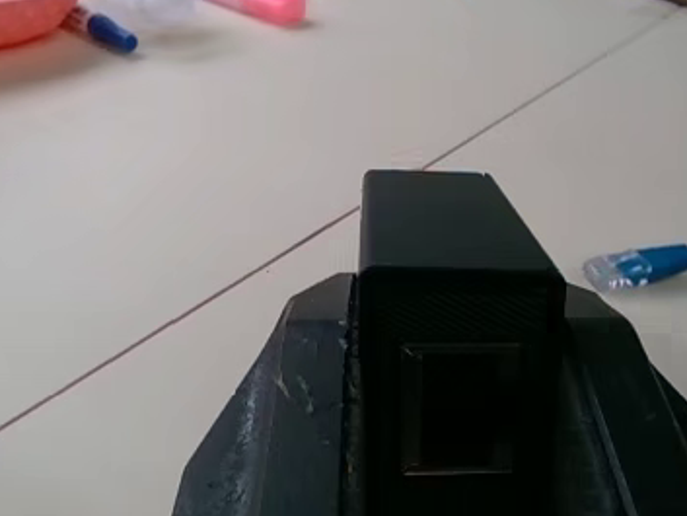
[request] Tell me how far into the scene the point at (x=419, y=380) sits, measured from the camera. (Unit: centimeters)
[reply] 7.6 cm
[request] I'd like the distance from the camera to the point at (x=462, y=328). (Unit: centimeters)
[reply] 7.4 cm
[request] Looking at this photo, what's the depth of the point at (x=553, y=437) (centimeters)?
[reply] 7.7 cm
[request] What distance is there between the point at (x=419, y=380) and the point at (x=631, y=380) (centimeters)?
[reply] 2.0 cm
